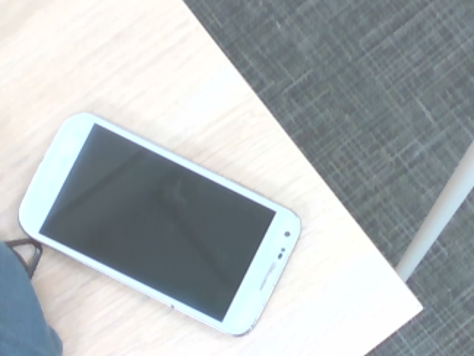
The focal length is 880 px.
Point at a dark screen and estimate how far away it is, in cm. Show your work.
Location: (164, 221)
Edge pixels: (67, 178), (247, 266)
Size in the image = sqrt((247 - 67)**2 + (266 - 178)**2) = 200 px
Physical size ~ 9.8 cm
Distance = focal length * physical size / size in the image = 880 * 9.8 / 200 = 43.1 cm
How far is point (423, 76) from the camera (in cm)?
120.2
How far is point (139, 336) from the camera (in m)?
0.435
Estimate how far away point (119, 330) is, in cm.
43.6
